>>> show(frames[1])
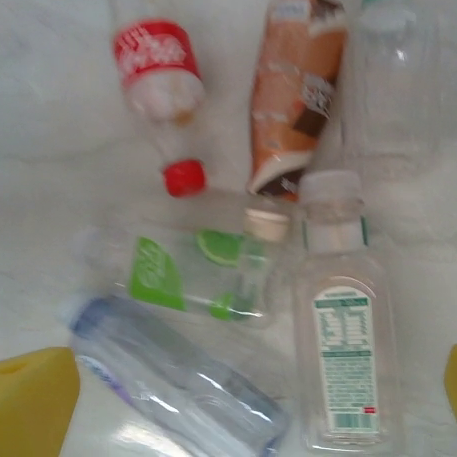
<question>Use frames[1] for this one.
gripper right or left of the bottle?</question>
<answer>Left</answer>
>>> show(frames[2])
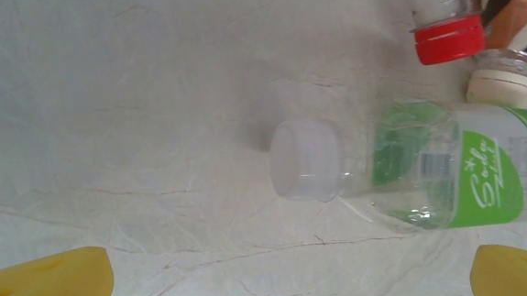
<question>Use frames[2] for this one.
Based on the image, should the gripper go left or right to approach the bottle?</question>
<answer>Right</answer>
